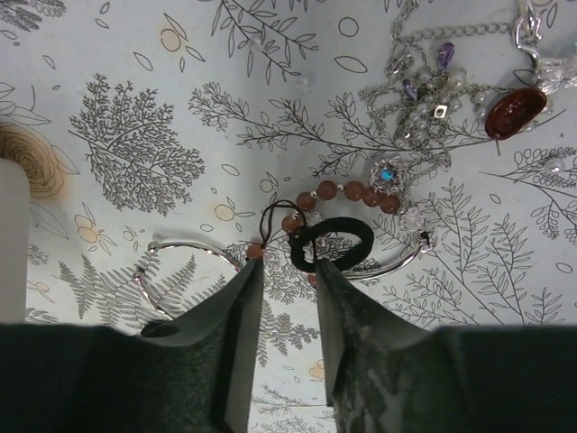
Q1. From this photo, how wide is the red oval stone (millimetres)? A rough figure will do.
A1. 12 mm

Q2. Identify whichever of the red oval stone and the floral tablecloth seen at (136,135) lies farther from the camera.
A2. the floral tablecloth

